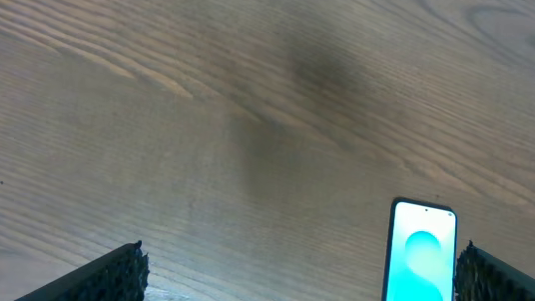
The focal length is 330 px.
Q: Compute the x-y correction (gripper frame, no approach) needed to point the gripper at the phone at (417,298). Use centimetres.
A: 11.6 to the right and 20.7 down
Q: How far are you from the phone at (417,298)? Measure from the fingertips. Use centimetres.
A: 28.5
